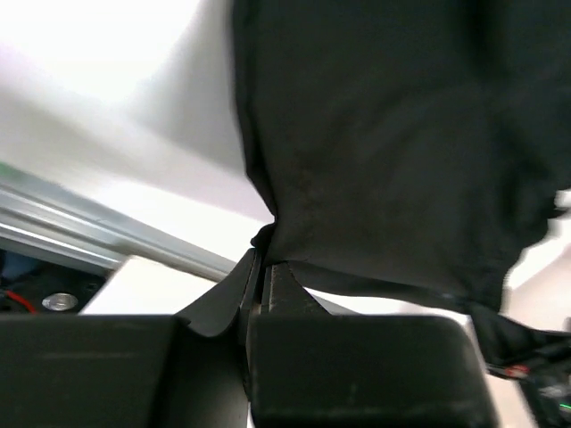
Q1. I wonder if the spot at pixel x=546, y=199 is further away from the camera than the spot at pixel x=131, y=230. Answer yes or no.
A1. yes

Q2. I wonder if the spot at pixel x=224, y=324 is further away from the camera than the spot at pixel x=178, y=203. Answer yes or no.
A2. no

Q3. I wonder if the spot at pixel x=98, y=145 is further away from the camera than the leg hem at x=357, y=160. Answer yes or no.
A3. no

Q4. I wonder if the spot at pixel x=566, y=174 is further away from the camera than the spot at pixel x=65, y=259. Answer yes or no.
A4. yes

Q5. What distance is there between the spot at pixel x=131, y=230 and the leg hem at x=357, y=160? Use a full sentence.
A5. Taking depth into account, the spot at pixel x=131, y=230 and the leg hem at x=357, y=160 are 18.4 centimeters apart.

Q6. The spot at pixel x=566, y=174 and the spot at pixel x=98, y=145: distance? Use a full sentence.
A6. The estimated distance from the spot at pixel x=98, y=145 to the spot at pixel x=566, y=174 is 42.5 centimeters.

